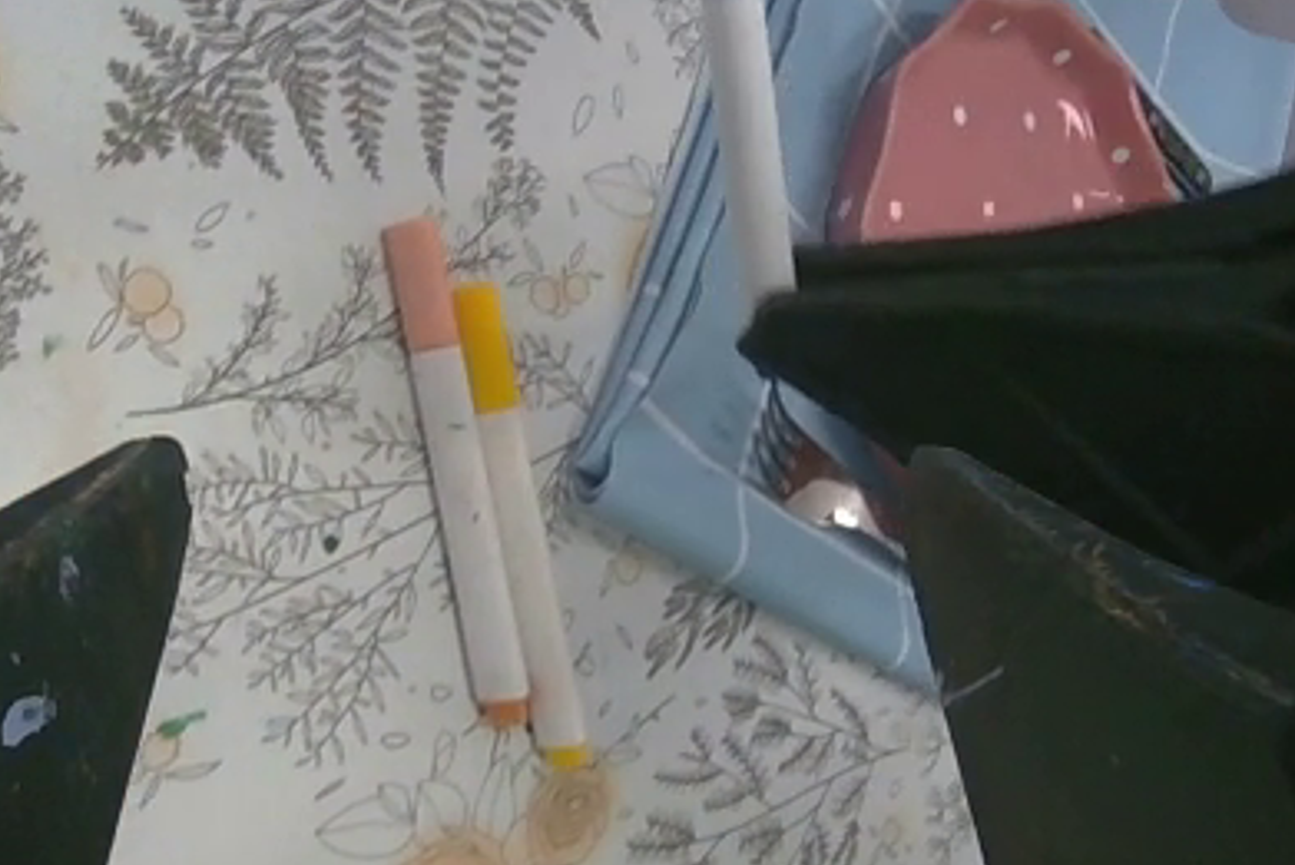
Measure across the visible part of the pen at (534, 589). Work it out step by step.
True size ~ 12.2 cm
Opposite edges: (477, 282), (567, 767)
Size in the image = sqrt((567 - 477)**2 + (767 - 282)**2) = 493 px
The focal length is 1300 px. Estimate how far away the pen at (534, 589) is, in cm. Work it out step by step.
Depth = focal length * true size / size in the image = 1300 * 12.2 / 493 = 32.2 cm
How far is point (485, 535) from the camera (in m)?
0.31
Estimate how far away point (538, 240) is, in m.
0.33
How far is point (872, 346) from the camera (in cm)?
20.9
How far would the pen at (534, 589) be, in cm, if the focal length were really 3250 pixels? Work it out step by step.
Depth = focal length * true size / size in the image = 3250 * 12.2 / 493 = 80.4 cm
